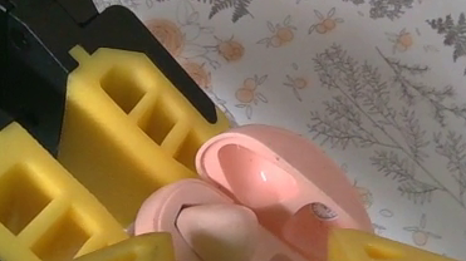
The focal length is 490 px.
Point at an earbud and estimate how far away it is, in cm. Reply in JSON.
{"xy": [220, 231], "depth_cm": 9.5}
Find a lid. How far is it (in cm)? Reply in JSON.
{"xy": [270, 168], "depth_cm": 10.6}
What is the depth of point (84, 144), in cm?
11.6
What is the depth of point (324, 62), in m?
0.376
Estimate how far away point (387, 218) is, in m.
0.324
